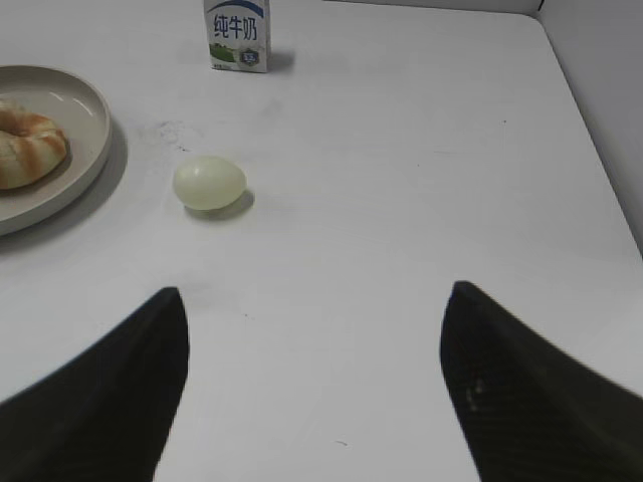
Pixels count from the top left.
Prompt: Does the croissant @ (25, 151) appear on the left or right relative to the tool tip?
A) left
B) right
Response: A

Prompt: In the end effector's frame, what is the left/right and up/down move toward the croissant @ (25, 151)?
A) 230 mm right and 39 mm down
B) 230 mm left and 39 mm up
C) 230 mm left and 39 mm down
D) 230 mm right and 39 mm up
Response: C

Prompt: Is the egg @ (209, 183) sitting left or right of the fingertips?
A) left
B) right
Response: A

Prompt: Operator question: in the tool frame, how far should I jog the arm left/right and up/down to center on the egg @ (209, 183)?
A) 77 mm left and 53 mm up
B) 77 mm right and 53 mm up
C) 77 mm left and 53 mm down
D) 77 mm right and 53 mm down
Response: C

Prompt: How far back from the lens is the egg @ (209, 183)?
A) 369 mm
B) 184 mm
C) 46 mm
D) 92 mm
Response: A

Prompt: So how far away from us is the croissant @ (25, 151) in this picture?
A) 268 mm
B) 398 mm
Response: B

